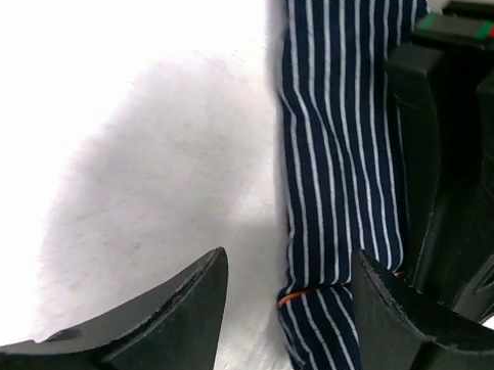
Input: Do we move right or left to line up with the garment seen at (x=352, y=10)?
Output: Should be right.
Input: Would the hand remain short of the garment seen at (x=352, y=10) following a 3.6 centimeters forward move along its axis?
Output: yes
